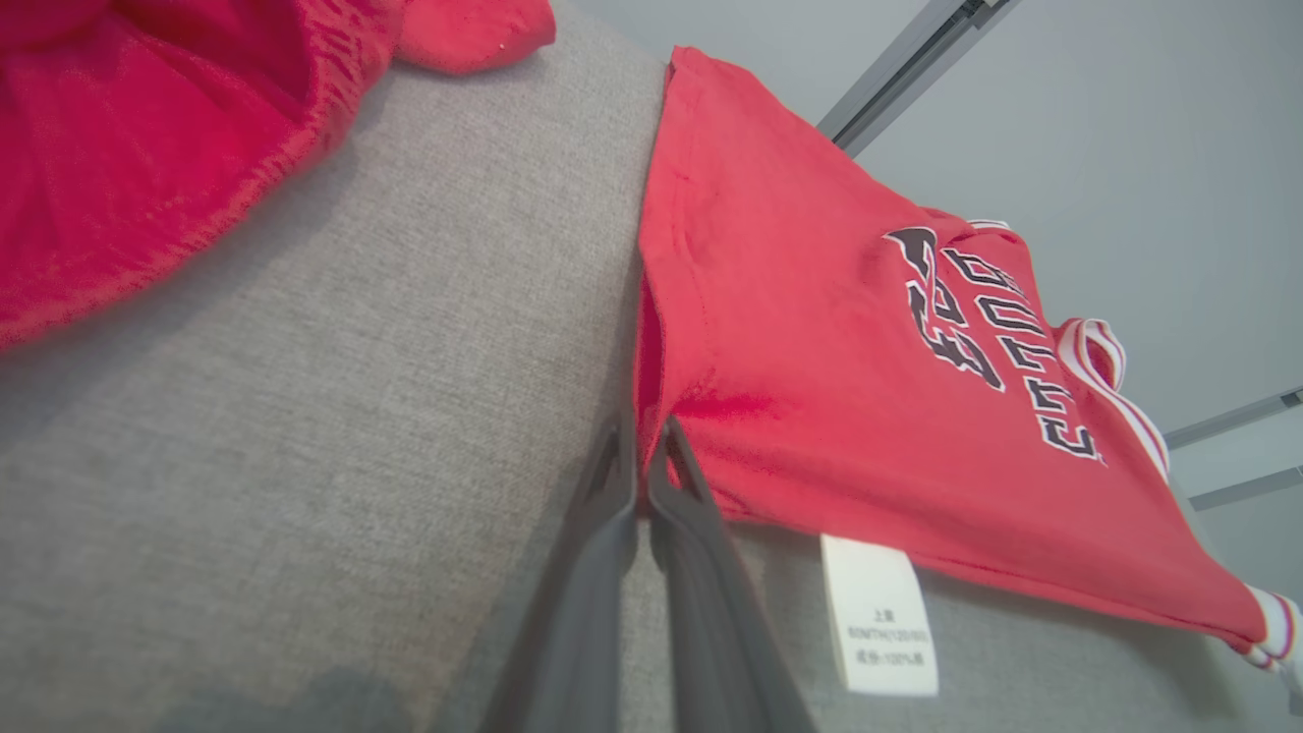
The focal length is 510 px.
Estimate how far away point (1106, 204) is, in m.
0.62
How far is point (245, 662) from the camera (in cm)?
7.5
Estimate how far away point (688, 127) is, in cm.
21.3
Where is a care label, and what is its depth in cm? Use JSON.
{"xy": [884, 650], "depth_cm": 10.7}
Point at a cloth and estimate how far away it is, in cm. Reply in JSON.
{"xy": [178, 100], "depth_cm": 9.9}
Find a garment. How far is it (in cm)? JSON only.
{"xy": [911, 420], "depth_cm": 16.9}
